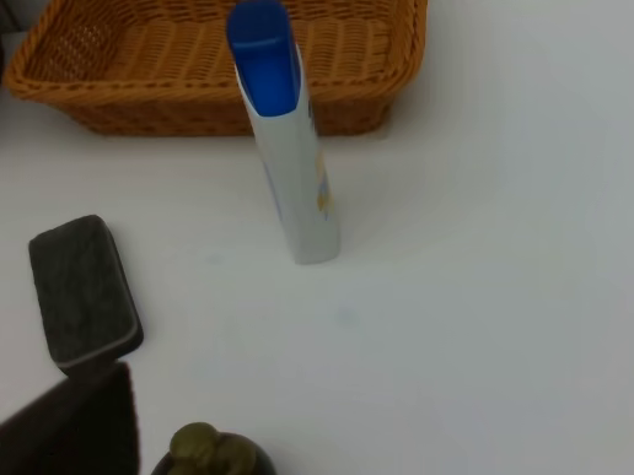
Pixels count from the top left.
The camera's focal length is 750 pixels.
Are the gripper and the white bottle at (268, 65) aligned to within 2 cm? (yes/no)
No.

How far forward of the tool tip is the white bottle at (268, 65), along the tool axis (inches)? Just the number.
10.1

